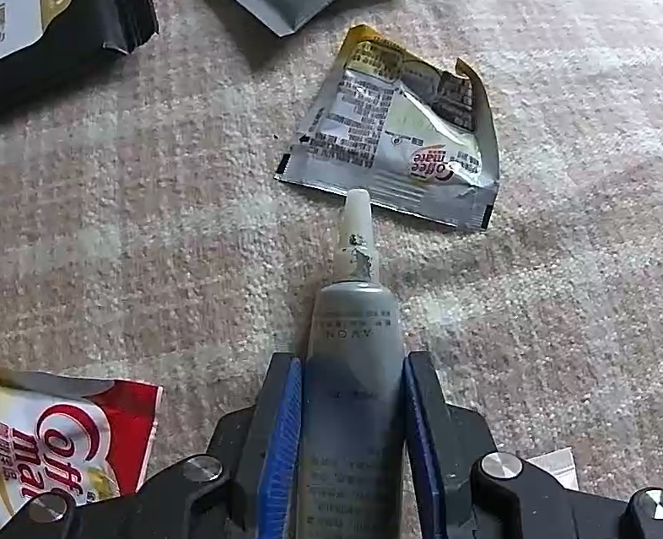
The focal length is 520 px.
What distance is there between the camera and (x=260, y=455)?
8.7 cm

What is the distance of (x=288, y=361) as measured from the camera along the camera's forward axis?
0.12 metres

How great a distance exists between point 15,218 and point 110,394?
0.214 feet

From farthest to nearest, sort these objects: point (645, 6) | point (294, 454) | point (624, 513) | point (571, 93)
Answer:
point (645, 6) > point (571, 93) > point (294, 454) > point (624, 513)

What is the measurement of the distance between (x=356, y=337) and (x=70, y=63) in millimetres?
128

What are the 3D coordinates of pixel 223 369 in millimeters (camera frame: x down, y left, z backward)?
(26, 28, -130)

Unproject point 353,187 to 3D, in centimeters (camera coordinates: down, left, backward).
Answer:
(-2.3, -0.6, -14.4)

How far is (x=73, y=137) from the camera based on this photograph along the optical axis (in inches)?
5.83

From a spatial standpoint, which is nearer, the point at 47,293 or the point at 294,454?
the point at 294,454

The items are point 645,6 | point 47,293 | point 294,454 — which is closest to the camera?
point 294,454

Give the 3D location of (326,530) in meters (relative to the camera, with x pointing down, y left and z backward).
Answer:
(0.061, 0.002, -0.110)

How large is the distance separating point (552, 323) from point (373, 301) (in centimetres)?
5.7

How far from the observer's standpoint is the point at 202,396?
5.02 inches

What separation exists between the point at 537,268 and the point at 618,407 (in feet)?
0.16

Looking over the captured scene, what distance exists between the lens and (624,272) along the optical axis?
144mm

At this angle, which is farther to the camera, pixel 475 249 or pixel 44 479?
pixel 475 249

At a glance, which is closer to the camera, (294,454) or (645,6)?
(294,454)

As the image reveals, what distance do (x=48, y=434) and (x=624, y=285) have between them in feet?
0.55

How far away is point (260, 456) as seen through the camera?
0.09m

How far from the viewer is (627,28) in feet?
0.59

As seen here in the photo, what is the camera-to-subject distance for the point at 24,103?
15.1 cm

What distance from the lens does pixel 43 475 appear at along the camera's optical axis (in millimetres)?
112

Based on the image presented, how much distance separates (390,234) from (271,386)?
57mm
